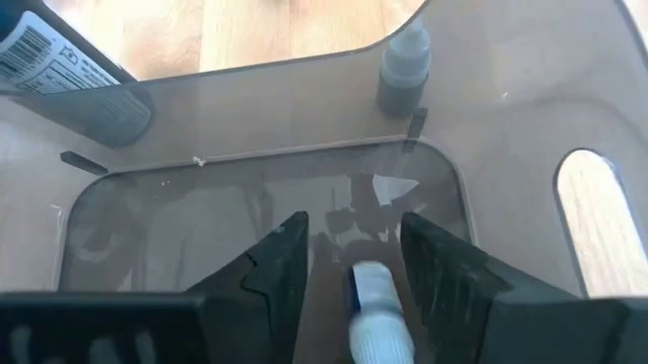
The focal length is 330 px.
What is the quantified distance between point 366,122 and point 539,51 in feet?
0.285

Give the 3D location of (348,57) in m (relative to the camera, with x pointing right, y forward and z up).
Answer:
(0.012, 0.159, 0.061)

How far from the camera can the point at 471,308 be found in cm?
6.6

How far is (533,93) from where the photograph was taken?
144 mm

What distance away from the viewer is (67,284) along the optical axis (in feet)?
0.472

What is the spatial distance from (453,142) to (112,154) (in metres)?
0.155

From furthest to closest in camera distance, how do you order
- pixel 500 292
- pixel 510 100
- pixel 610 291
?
pixel 510 100 → pixel 610 291 → pixel 500 292

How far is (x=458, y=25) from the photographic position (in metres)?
0.158

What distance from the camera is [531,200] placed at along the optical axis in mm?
132

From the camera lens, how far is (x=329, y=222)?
0.451 ft

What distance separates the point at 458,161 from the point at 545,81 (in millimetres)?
55

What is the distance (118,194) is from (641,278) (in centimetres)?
21.8

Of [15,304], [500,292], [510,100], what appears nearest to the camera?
[15,304]

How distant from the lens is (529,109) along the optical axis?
0.142 m

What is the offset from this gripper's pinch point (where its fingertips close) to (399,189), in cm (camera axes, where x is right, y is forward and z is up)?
(2.1, 2.9, 1.5)

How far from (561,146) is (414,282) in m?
0.095

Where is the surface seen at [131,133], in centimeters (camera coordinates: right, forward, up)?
(-8.8, 14.8, 2.2)

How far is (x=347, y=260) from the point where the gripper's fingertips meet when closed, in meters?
0.027

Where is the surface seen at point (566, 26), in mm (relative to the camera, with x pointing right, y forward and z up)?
(113, 150, 72)

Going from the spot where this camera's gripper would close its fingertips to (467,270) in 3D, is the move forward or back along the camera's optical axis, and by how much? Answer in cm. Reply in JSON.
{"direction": "back", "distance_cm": 4.0}

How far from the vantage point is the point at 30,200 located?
14.2cm

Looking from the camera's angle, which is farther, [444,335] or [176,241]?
[176,241]

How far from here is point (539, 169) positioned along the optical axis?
13.5 cm

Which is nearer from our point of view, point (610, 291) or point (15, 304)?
point (15, 304)

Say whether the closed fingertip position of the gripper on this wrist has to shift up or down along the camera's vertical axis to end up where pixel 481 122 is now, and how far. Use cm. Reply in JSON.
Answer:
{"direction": "up", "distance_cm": 4.4}

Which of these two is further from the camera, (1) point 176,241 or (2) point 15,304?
(1) point 176,241

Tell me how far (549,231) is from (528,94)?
0.060m
